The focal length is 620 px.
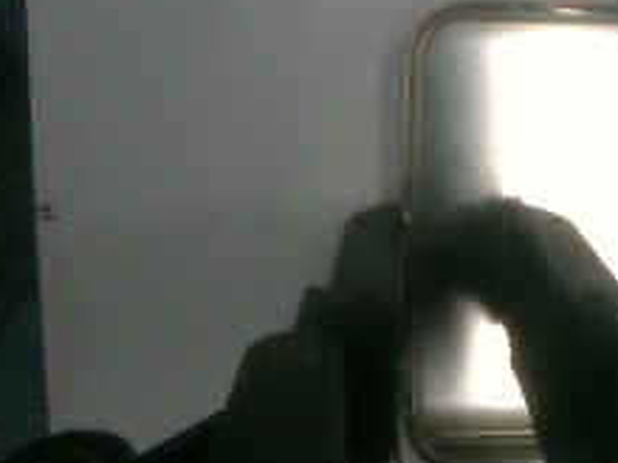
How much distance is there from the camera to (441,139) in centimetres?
10.8

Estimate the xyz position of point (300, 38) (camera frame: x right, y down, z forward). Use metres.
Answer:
(-0.001, -0.034, 0.106)

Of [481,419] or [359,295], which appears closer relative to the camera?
[359,295]

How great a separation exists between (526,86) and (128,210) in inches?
2.93

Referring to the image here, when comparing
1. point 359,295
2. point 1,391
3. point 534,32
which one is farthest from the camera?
point 1,391

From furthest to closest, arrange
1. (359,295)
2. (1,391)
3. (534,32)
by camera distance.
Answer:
(1,391), (534,32), (359,295)

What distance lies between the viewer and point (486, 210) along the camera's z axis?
110 mm

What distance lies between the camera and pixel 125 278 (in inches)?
4.65

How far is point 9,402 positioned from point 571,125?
172mm

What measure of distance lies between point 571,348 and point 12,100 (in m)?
0.177

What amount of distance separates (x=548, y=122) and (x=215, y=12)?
2.42 inches

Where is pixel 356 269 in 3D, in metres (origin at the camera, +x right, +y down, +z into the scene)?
(0.006, 0.005, 0.078)

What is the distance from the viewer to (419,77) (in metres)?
0.106

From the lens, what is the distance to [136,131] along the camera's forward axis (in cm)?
11.2

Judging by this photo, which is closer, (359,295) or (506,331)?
(359,295)

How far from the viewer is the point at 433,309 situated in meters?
0.115

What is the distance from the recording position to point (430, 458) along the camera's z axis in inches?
4.72

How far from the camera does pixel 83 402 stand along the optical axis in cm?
12.4

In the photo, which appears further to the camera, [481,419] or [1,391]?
[1,391]

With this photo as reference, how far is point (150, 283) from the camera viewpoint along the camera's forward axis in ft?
0.387

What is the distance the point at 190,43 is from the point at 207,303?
0.047 meters

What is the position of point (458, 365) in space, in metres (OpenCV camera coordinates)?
(0.029, 0.026, 0.117)
